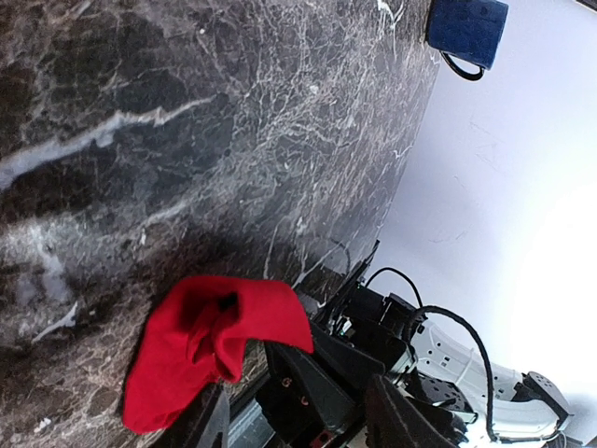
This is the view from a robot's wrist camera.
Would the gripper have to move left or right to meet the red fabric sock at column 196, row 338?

left

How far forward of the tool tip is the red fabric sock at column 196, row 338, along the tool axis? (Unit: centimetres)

2.4cm

